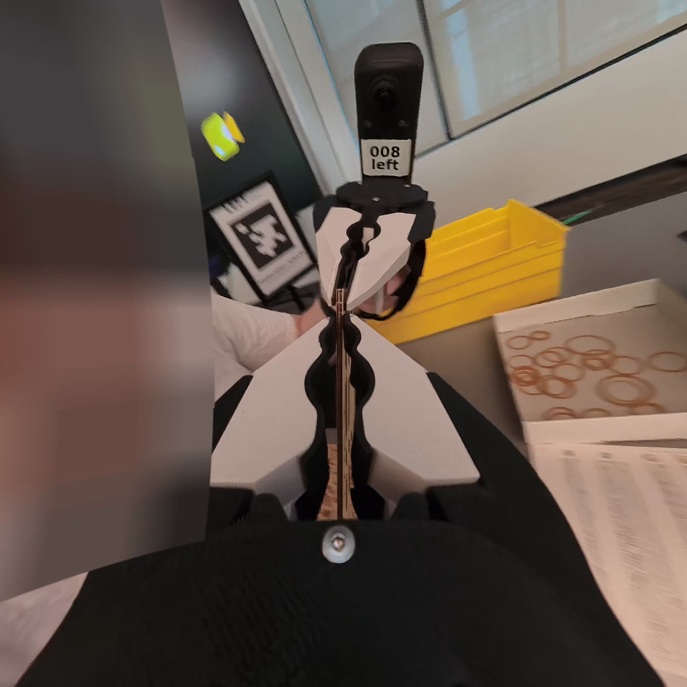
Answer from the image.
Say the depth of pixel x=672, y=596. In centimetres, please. Pixel x=672, y=596 sits about 16.3 centimetres away.
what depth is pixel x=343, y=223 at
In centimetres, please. The camera is 19.8 centimetres from pixel x=343, y=223.
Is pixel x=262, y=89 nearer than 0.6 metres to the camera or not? Nope
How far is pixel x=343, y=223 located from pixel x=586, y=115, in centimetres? They're about 288.4 centimetres apart.
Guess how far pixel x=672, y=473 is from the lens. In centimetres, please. Roughly 21.3 centimetres from the viewpoint.
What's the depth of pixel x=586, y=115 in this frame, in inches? Approximately 78.7 inches.
